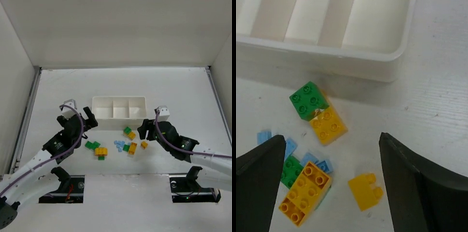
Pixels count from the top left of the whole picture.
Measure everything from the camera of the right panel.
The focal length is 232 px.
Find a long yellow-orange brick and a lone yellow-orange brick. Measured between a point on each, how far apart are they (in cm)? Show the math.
Long yellow-orange brick: pixel (305, 194), depth ≈ 24.5 cm
Lone yellow-orange brick: pixel (365, 190), depth ≈ 22.9 cm
Offset in the image plane ≈ 6.3 cm
Depth offset = 24.5 - 22.9 = 1.6 cm
Distance = √(offset in the image plane² + depth offset²) = √(6.3² + 1.6²) = 6.5 cm
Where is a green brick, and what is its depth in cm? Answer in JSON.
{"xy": [308, 101], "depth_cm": 25.4}
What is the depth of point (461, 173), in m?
0.231
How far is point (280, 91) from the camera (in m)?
0.314
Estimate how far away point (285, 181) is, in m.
0.275
